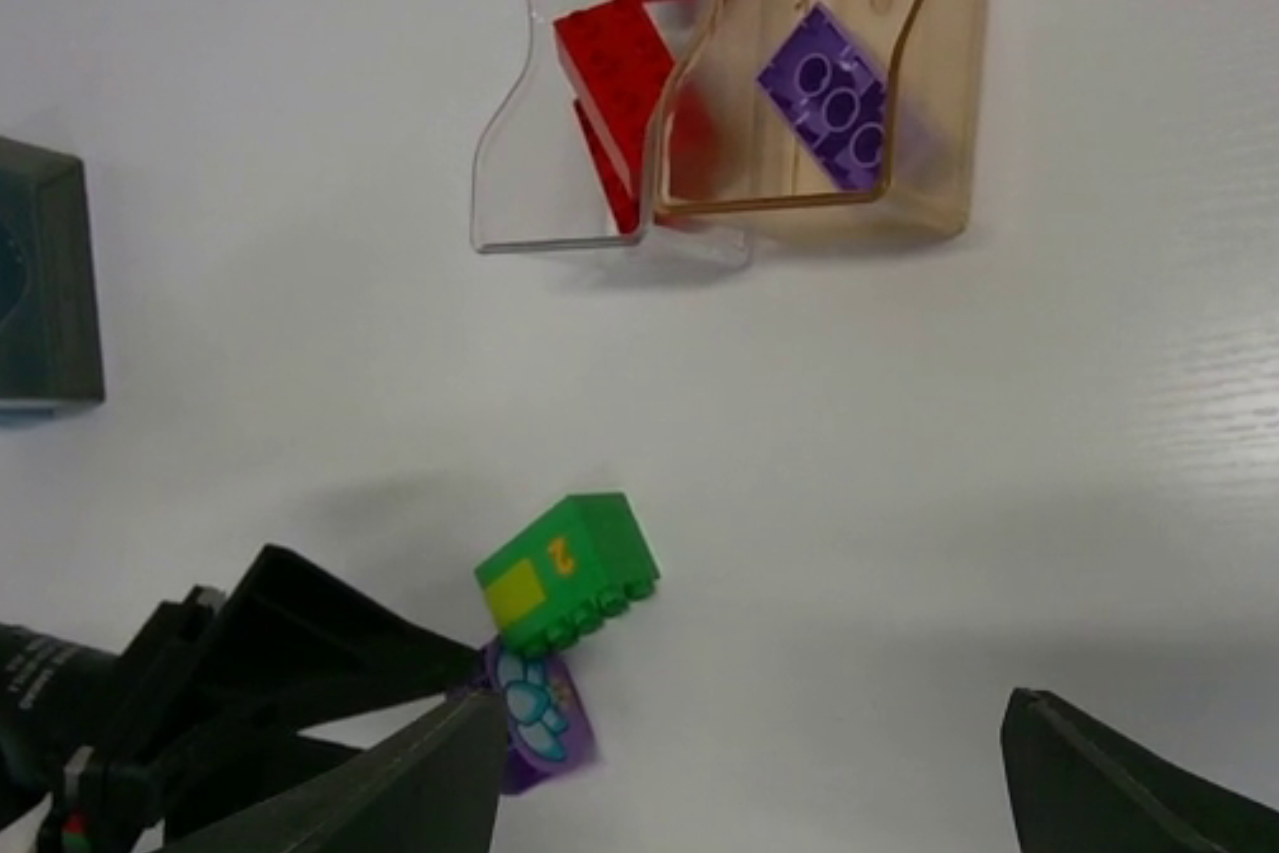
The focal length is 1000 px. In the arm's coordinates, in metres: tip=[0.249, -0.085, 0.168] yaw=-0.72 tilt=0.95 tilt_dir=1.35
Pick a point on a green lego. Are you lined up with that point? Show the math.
Green lego: at (574, 572)
Going straight down, the gripper lands at: (1092, 611)
Offset right in the picture ≈ -0.185 m
Offset up in the picture ≈ 0.008 m
Picture right, in the arm's axes = (cos(yaw), sin(yaw)) = (cos(-0.72), sin(-0.72)) = (0.752, -0.659)
Picture up, in the arm's axes = (-sin(yaw), cos(yaw)) = (0.659, 0.752)
Move = offset right × picture right + offset up × picture up = -0.185 × (0.752, -0.659) + 0.008 × (0.659, 0.752) = (-0.134, 0.128) m
New position = tip + move = (0.249, -0.085) + (-0.134, 0.128) = (0.115, 0.043) m
Distance to move = √((-0.134)² + 0.128²) = 0.185 m
Lined up (within 0.02 m)? 0.185 ≥ 0.02, so no
